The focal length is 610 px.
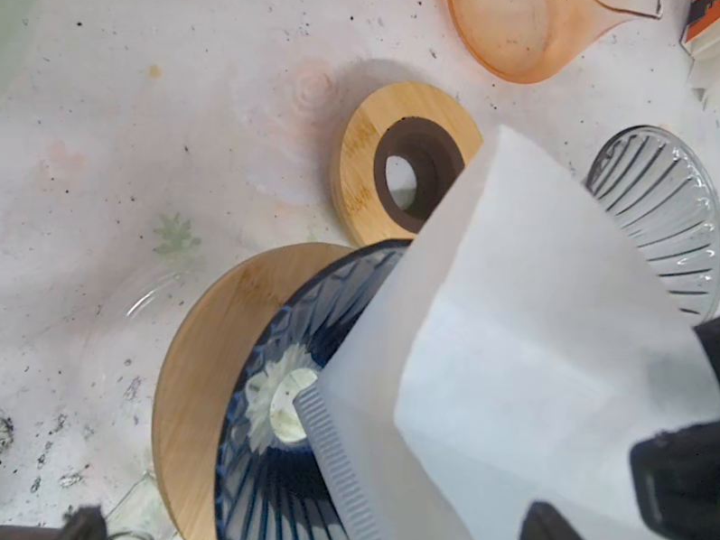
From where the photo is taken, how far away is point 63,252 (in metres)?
0.267

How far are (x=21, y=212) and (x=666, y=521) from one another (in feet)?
0.845

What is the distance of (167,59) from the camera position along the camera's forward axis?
11.46 inches

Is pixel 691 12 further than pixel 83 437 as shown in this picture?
Yes

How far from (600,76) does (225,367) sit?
1.238 feet

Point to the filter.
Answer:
[505,313]

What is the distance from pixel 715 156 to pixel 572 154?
15.9 centimetres

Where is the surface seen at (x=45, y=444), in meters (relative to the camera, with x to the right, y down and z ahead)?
(-0.136, 0.069, 0.263)

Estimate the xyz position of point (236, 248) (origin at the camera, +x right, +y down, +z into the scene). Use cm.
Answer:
(-6.4, -1.2, 30.7)

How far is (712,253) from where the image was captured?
0.361m

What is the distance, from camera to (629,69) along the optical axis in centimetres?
46.0

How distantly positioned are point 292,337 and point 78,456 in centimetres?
17.5

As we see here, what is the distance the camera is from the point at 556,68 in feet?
1.310

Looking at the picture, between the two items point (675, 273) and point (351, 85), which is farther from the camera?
point (675, 273)

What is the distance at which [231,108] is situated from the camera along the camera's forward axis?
30.7 centimetres

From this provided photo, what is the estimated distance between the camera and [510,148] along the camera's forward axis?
11.6 cm

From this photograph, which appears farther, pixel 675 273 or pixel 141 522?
pixel 675 273

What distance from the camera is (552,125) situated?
16.43 inches
